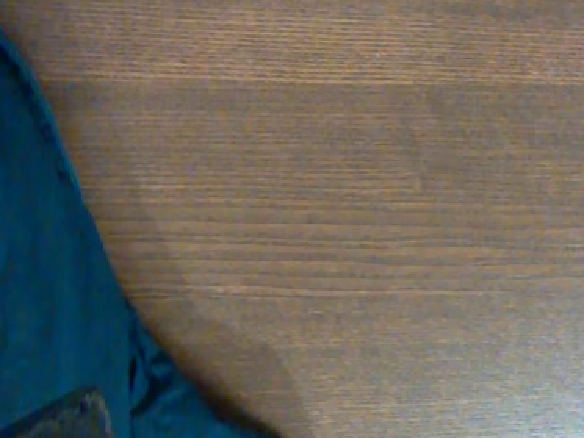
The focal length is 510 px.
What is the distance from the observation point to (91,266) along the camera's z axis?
9.10 inches

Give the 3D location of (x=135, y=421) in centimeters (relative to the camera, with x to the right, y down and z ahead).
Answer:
(-6.4, 8.5, 22.0)

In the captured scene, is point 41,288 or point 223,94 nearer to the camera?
point 41,288

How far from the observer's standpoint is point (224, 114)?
257mm

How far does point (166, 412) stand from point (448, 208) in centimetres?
15.9

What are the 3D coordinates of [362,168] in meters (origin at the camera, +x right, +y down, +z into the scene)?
(0.036, -0.025, 0.252)

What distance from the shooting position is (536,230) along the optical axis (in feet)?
0.806

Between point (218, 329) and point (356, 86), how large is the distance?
137 mm

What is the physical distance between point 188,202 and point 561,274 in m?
0.190

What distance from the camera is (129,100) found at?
259mm

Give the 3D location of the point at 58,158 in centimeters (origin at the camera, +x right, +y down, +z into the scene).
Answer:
(-10.1, -2.6, 23.8)

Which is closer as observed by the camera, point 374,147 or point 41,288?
point 41,288

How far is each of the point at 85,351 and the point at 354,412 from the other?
0.406 ft

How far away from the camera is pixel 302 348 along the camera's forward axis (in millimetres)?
247

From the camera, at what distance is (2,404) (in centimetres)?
22.6

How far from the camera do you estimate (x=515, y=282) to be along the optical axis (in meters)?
0.244

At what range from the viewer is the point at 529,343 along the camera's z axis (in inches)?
9.50

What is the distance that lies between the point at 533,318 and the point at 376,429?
0.315 feet

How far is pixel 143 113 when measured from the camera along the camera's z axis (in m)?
0.258

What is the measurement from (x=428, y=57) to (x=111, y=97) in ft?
0.516
